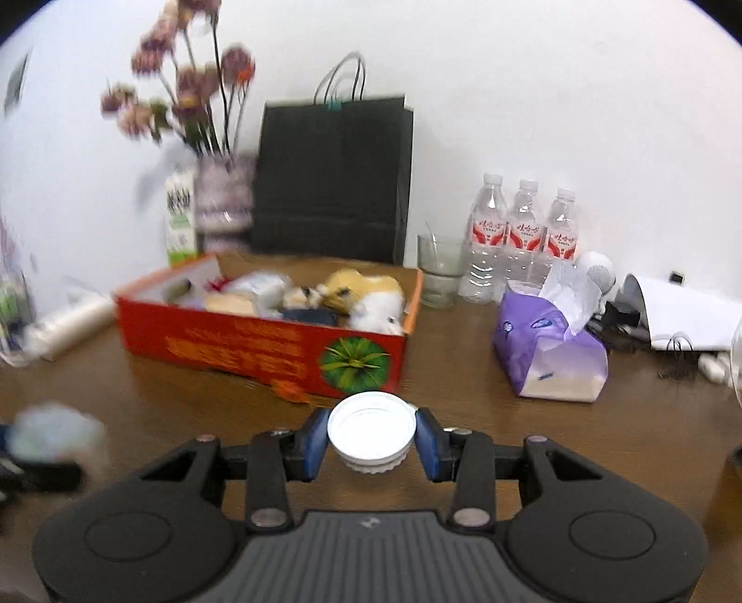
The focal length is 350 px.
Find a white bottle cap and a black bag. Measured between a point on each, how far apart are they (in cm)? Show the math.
White bottle cap: pixel (372, 426), depth: about 12.7 cm
Black bag: pixel (333, 166), depth: about 47.6 cm
Offset in the image plane: about 29.4 cm
Depth offset = 47.6 - 12.7 = 34.9 cm
Distance = sqrt(offset in the image plane^2 + depth offset^2) = sqrt(29.4^2 + 34.9^2) = 45.6 cm
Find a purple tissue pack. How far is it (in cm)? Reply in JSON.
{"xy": [550, 363], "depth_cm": 29.4}
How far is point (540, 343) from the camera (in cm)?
28.9
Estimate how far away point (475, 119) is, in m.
0.483
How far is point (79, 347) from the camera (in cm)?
32.6
